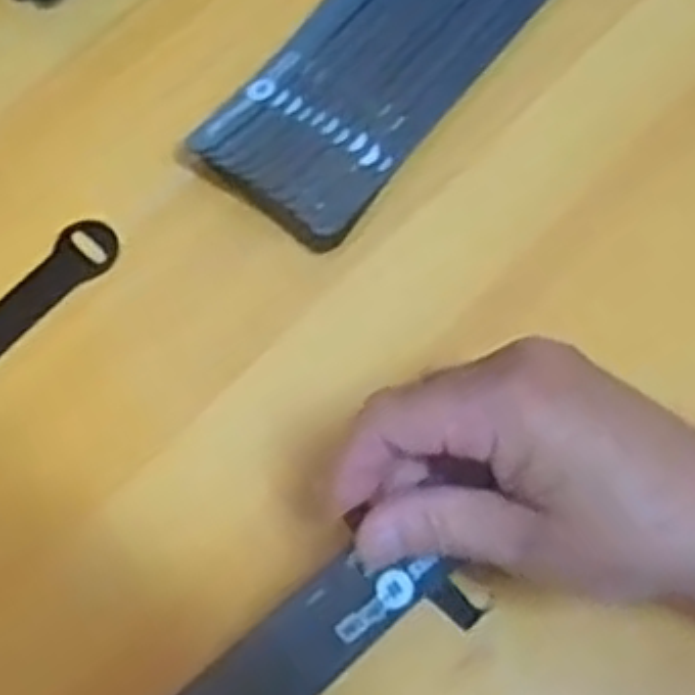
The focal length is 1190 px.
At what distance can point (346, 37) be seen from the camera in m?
0.518

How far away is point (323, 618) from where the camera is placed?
425 millimetres

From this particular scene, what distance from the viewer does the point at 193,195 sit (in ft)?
1.658

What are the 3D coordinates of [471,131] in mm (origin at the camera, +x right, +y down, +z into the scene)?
(54, -96, 522)

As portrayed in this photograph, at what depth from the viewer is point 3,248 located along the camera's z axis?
49.8 cm

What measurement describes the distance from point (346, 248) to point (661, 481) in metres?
0.180

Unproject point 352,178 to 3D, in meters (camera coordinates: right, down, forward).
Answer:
(0.002, -0.072, 0.498)

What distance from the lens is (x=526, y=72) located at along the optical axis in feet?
1.719

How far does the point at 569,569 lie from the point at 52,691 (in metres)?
0.196

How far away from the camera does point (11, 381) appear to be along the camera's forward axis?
19.17 inches

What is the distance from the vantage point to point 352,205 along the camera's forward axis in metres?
0.498

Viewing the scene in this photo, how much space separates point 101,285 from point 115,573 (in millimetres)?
119

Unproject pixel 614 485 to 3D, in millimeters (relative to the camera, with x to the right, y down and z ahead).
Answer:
(81, 41, 374)

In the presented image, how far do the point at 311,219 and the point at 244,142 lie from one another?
0.045 meters

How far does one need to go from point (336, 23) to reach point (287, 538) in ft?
0.742

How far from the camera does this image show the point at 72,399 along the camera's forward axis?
1.588ft

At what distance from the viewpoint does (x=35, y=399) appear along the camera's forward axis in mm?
485
